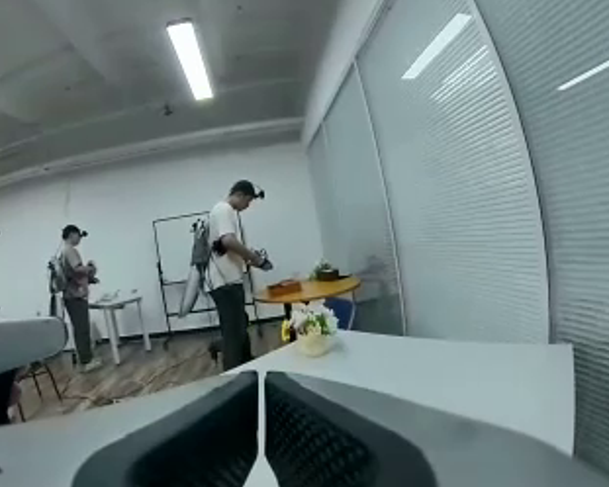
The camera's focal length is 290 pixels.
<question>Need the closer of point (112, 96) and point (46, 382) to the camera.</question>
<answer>point (46, 382)</answer>
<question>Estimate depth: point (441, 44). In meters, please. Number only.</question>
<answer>1.13</answer>
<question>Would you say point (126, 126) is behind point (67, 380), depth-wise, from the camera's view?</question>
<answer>yes</answer>
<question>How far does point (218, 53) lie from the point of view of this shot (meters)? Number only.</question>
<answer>3.44</answer>
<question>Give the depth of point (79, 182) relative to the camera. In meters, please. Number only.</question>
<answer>4.08</answer>
